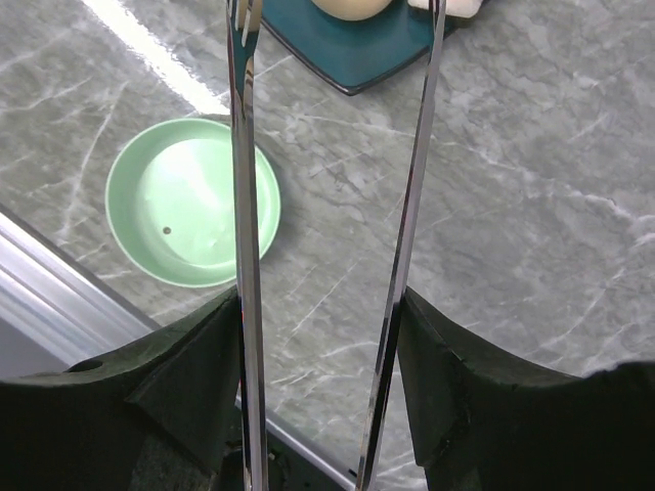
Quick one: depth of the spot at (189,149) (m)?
0.276 m
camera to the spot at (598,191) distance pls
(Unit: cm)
27.6 cm
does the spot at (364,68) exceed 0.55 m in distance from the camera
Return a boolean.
false
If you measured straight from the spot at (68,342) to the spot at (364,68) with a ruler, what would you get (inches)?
13.4 in
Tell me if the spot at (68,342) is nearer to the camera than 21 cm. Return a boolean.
false
